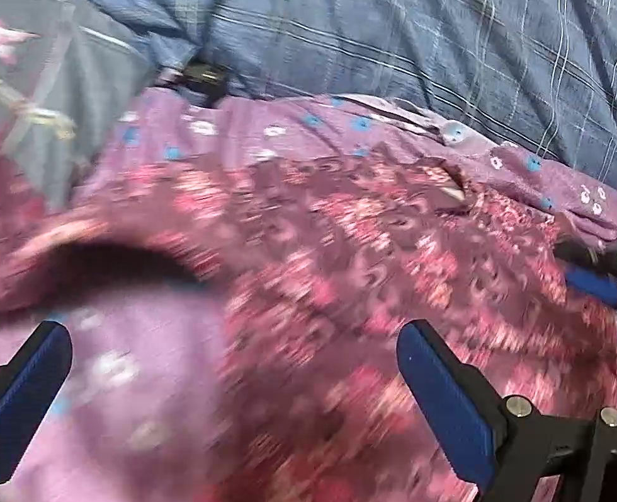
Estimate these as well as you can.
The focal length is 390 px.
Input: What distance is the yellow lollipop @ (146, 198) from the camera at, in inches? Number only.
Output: no yellow lollipop in view
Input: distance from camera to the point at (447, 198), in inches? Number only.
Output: 14.9
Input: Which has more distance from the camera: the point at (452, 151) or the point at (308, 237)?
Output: point at (452, 151)
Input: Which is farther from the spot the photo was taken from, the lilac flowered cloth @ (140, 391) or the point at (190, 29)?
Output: point at (190, 29)
